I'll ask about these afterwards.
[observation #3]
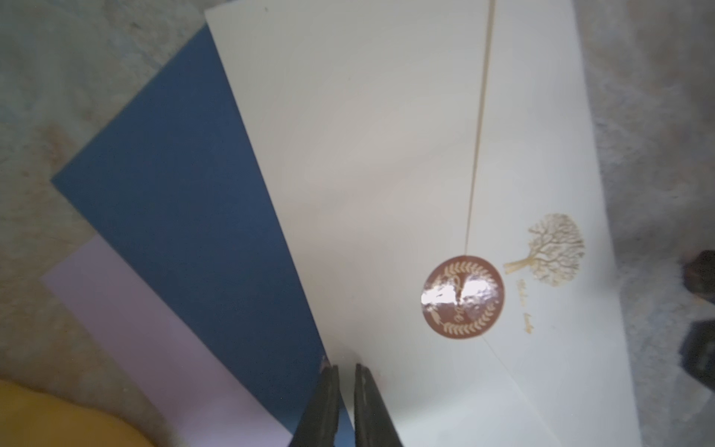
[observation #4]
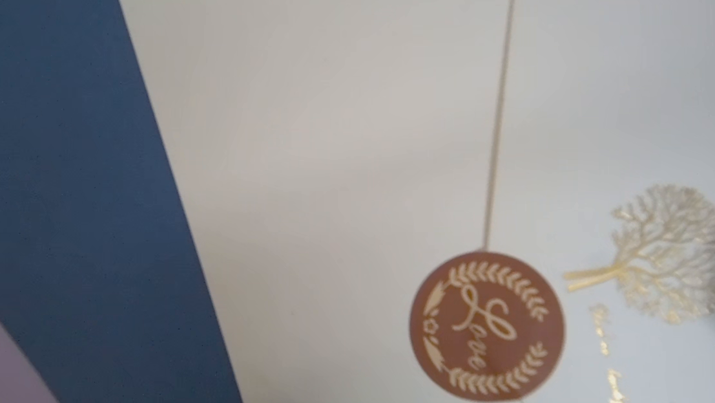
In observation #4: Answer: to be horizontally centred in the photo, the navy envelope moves right.
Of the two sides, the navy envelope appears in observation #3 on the left.
